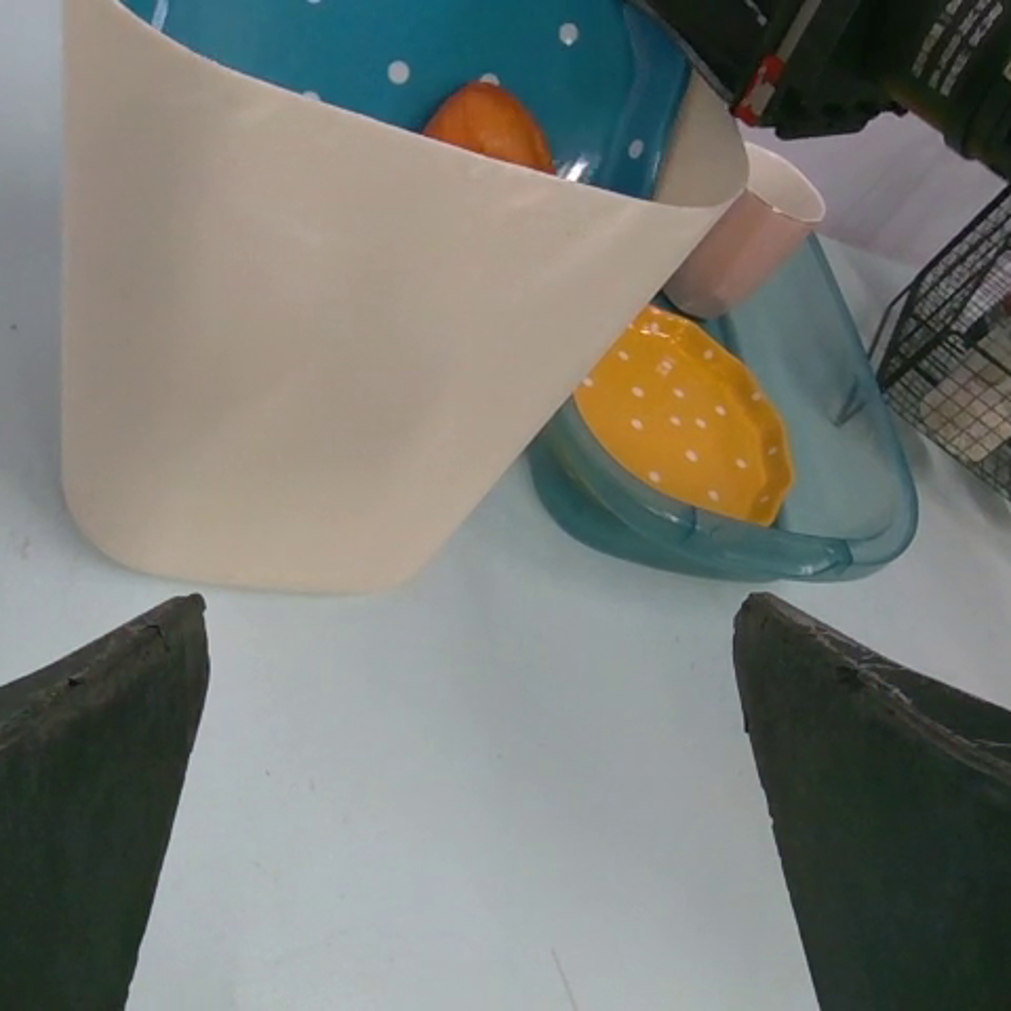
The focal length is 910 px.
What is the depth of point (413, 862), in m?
0.389
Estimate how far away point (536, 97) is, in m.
0.329
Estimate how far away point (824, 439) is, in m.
0.691
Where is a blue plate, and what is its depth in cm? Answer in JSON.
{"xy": [375, 53], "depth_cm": 31.5}
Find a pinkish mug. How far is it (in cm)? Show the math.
Pixel: (771, 220)
Opposite edges: (707, 317), (793, 165)
Size in the image = sqrt((793 - 707)^2 + (317 - 165)^2) = 175 px
Real size ≈ 12.4 cm
Depth = focal length * real size / size in the image = 910 * 12.4 / 175 = 64.5 cm
